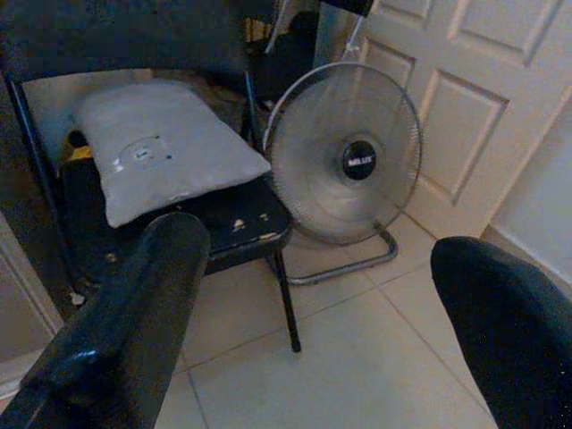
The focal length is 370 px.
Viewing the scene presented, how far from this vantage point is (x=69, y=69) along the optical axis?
23.19 inches

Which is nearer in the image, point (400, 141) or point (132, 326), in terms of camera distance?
point (132, 326)

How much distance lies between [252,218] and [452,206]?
28.35 inches

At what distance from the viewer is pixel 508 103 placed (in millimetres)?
888

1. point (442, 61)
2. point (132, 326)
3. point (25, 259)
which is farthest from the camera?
point (442, 61)

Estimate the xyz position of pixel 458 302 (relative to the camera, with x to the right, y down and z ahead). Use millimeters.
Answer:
(42, 21, 89)

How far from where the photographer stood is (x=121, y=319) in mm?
62

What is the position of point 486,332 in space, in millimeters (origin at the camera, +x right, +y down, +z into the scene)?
(42, 25, 78)

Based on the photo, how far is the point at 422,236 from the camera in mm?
1186

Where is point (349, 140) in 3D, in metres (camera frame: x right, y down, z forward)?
(0.136, -0.170, 0.836)

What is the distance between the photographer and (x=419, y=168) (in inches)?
37.95

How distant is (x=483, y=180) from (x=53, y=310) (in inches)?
40.85

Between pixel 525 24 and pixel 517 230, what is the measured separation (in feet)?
1.83

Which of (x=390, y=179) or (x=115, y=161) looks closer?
(x=115, y=161)

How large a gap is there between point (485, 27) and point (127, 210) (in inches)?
35.85

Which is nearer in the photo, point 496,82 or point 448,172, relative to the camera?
point 496,82

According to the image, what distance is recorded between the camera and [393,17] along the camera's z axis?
1080mm

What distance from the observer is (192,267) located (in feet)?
0.29

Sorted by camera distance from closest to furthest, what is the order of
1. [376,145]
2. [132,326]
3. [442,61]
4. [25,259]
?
1. [132,326]
2. [25,259]
3. [376,145]
4. [442,61]

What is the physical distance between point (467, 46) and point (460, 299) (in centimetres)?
103.9

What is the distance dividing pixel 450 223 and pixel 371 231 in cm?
33.7

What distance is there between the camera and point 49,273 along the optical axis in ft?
1.95

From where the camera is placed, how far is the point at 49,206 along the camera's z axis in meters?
0.61
